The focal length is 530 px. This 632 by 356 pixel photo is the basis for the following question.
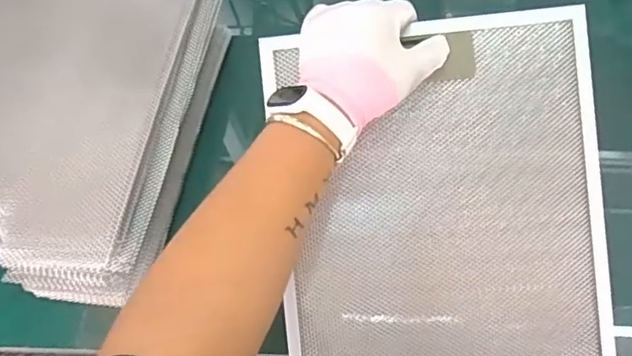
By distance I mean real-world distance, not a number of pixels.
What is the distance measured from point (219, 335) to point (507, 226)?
0.26 metres

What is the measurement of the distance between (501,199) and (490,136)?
56 mm

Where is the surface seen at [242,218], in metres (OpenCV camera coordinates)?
(-0.046, 0.026, 0.338)

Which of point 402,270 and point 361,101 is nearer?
point 361,101

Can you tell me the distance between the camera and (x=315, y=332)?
0.47 meters

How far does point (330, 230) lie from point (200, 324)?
6.94 inches

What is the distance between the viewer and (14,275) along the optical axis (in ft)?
1.63

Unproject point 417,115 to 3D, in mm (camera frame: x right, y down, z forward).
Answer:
(88, -54, 452)

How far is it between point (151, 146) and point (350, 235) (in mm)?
204

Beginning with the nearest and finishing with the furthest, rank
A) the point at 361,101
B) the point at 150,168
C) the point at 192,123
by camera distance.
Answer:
the point at 361,101 → the point at 150,168 → the point at 192,123

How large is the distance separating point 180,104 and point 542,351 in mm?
414

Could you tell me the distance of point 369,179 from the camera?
18.29 inches

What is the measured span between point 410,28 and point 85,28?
0.42 m

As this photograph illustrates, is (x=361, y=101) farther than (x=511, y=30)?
No

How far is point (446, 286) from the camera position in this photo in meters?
0.47

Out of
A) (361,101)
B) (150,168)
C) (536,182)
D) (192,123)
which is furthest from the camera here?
(192,123)

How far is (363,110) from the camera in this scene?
15.65 inches

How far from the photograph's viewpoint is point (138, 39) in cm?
72.4

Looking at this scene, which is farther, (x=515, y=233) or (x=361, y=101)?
(x=515, y=233)

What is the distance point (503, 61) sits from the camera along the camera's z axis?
17.39 inches

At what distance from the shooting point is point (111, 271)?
0.46 meters

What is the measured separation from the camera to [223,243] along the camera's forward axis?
13.00 inches

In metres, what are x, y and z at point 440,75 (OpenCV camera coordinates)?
(0.107, -0.088, 0.446)
